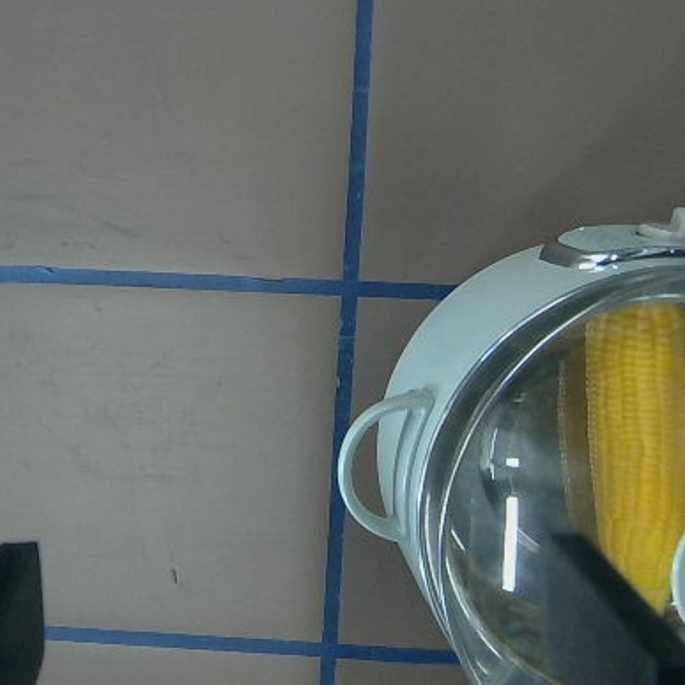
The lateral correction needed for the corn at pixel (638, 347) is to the right.
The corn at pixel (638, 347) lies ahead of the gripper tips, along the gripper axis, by 251 millimetres.
